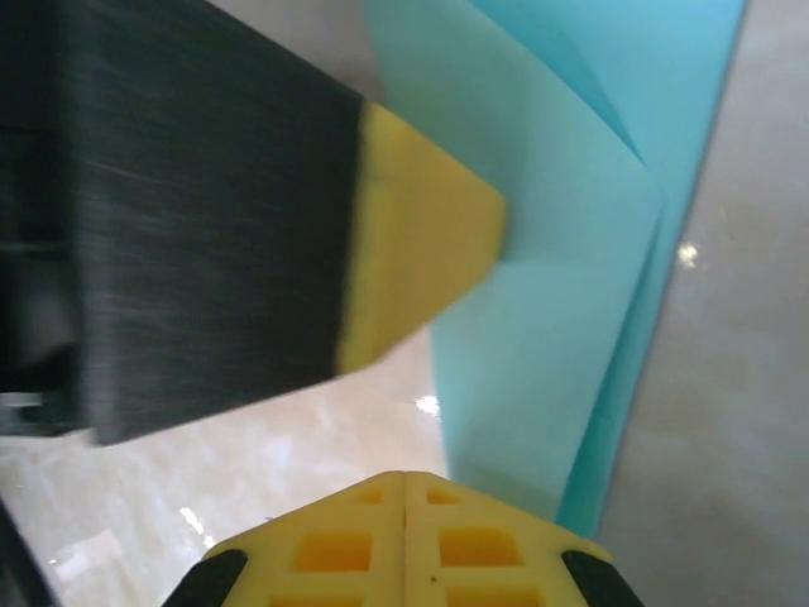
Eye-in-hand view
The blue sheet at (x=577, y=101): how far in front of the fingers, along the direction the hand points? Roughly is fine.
1 inch.

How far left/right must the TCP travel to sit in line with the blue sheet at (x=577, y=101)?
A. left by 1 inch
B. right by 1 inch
B

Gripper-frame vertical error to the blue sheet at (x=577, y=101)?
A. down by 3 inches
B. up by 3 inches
B

